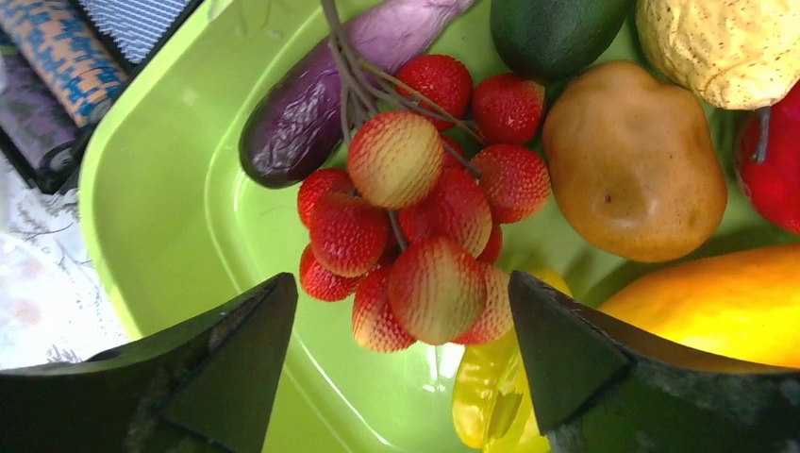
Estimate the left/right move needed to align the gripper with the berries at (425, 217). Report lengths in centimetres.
right 0.9 cm
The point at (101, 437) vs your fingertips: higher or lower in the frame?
lower
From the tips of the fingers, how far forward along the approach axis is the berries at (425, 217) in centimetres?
2.4 cm
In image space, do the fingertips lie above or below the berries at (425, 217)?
below
